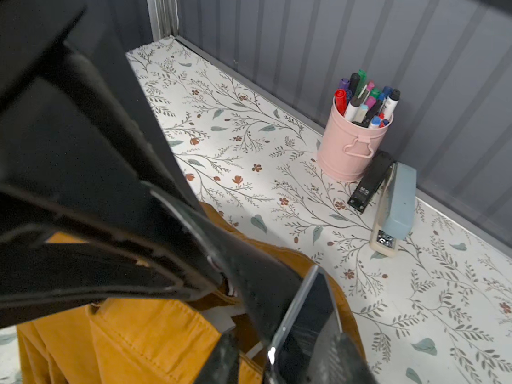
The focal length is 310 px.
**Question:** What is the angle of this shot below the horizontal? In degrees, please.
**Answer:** About 52 deg.

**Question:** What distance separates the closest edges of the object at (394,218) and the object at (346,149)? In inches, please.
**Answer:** About 1.5 inches.

